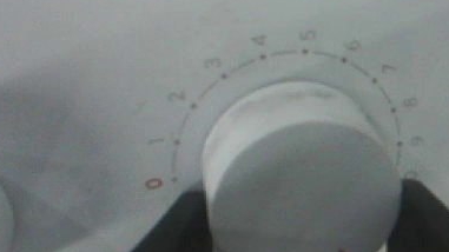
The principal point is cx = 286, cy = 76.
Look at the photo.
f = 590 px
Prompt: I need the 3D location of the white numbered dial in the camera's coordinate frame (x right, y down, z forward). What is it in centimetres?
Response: (0.2, 1.8, 10.5)

